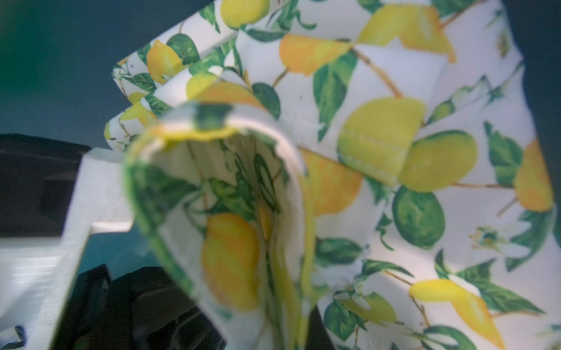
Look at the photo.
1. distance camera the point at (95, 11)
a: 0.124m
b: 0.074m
a
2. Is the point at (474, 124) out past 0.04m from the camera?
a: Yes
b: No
a
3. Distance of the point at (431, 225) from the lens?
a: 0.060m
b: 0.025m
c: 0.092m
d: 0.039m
c
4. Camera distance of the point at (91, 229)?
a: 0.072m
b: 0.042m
a
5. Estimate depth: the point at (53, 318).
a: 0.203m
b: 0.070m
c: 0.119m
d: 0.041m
b
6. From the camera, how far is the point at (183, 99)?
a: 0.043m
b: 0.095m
b
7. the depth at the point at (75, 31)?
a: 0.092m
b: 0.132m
b
